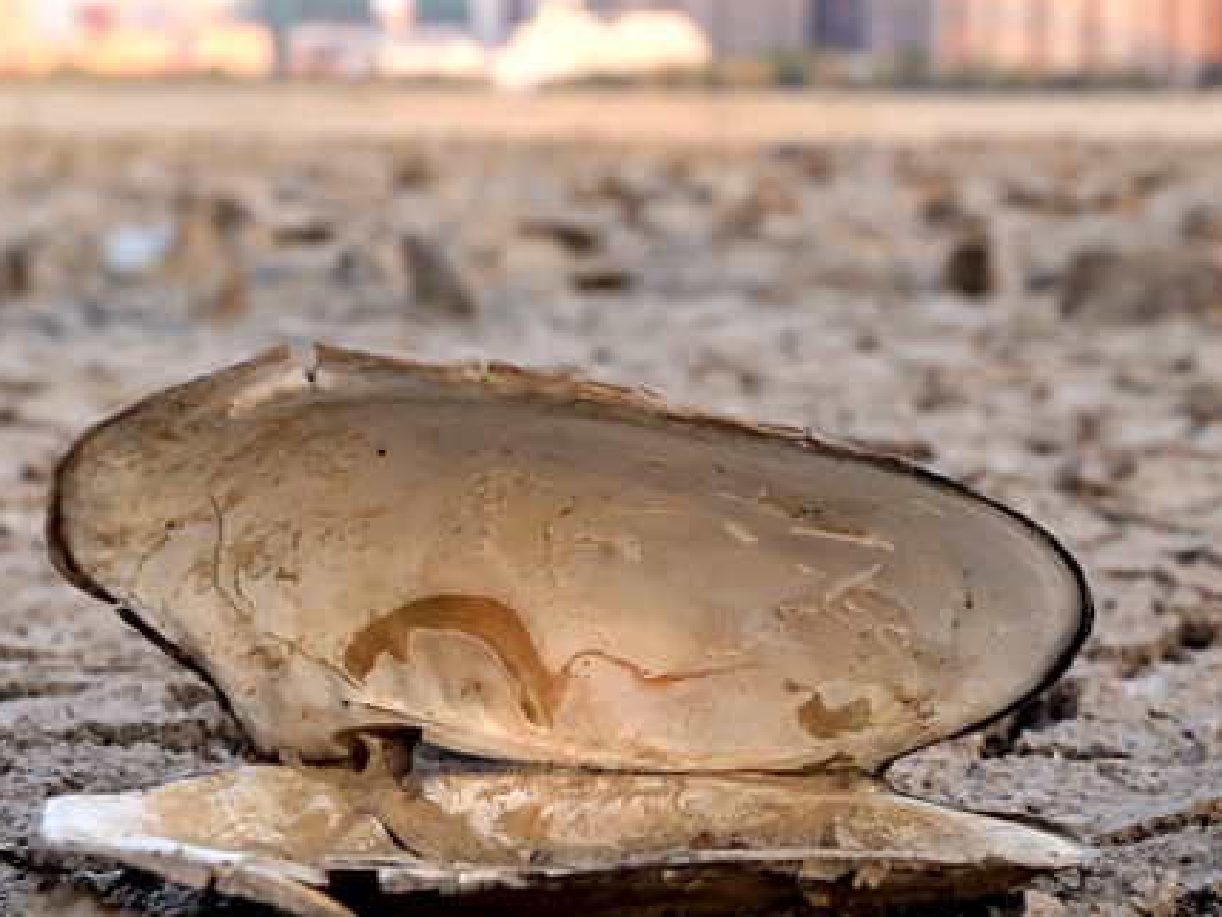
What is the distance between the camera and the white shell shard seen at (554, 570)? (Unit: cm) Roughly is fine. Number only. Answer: 34
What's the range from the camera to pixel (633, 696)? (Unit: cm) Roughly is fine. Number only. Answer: 34
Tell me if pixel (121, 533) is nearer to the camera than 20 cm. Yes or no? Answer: No
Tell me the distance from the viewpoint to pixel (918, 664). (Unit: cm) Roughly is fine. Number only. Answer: 34
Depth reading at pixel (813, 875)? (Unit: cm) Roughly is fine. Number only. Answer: 33
